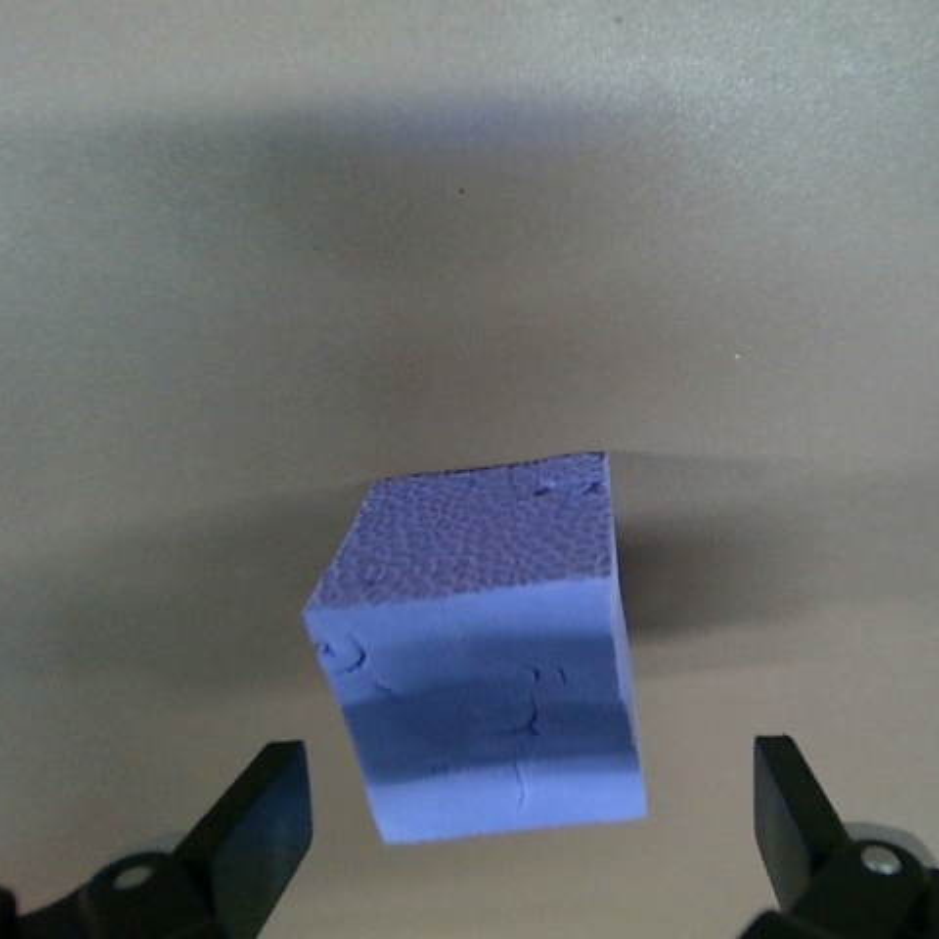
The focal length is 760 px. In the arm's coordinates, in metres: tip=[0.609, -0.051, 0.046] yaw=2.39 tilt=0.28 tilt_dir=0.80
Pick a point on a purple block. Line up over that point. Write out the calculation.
Purple block: at (464, 615)
Spot straight below the gripper: (534, 748)
Gap right in the image ≈ -0.010 m
Gap up in the image ≈ 0.044 m
Image right, in the arm's axes = (cos(yaw), sin(yaw)) = (cos(2.39), sin(2.39)) = (-0.731, 0.683)
Image up, in the arm's axes = (-sin(yaw), cos(yaw)) = (-0.683, -0.731)
Move = gap right × image right + gap up × image up = -0.010 × (-0.731, 0.683) + 0.044 × (-0.683, -0.731) = (-0.023, -0.039) m
Goal = tip + move = (0.609, -0.051) + (-0.023, -0.039) = (0.586, -0.090) m
Length of the move = √((-0.023)² + (-0.039)²) = 0.045 m
Lined up to begin with (within 0.02 m)? 0.045 ≥ 0.02, so no
